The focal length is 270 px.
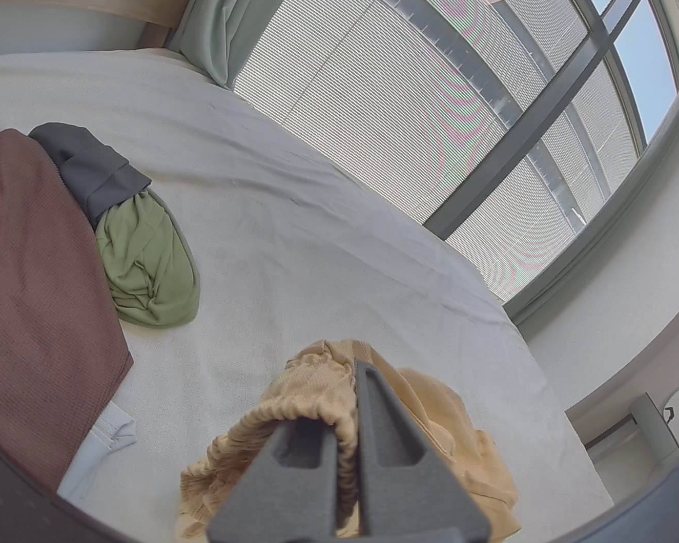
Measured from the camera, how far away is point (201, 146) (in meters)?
0.438

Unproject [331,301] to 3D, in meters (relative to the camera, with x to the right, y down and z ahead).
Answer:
(-0.012, 0.046, 0.408)

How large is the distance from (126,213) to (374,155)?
3.880 ft

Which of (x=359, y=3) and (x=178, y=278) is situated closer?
(x=178, y=278)

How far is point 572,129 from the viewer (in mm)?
1081

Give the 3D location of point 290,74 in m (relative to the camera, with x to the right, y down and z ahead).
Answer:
(-0.210, -0.812, 0.903)

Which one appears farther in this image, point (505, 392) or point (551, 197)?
point (551, 197)

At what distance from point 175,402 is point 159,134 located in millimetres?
423

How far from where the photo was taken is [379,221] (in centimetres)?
88.3

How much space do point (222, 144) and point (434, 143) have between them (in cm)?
108.5

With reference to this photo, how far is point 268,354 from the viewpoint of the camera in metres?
0.277

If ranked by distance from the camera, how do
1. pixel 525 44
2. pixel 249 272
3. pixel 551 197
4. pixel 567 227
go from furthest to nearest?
pixel 567 227
pixel 551 197
pixel 525 44
pixel 249 272

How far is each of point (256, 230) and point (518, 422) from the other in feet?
2.254

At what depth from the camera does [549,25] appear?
2.558 ft

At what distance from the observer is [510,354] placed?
80.9 centimetres

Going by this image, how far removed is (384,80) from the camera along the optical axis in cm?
97.0

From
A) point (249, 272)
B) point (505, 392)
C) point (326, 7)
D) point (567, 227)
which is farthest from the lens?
point (567, 227)

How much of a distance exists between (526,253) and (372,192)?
4.208 ft

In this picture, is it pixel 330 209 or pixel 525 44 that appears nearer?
pixel 330 209

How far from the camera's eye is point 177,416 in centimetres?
18.0

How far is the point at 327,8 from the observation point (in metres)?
0.738

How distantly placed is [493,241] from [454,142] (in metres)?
0.687

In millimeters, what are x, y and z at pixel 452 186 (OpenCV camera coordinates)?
(649, -468, 1384)
